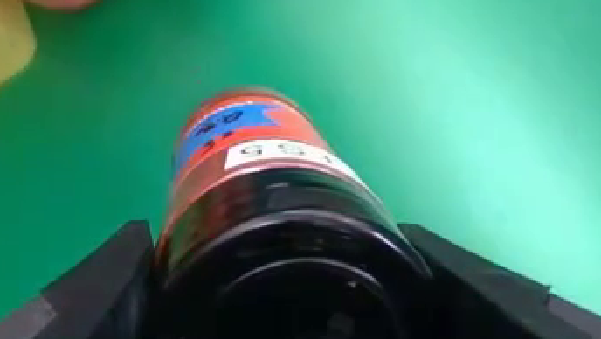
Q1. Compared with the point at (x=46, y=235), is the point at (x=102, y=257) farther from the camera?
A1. nope

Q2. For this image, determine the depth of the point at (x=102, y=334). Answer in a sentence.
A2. I'd say 68 millimetres.

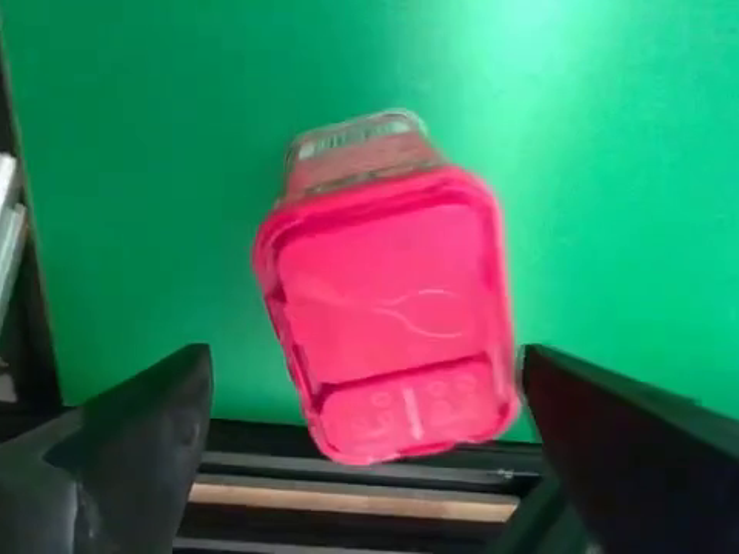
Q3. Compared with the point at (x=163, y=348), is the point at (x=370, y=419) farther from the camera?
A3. nope

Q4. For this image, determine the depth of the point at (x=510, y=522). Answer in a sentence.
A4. I'd say 214 millimetres.

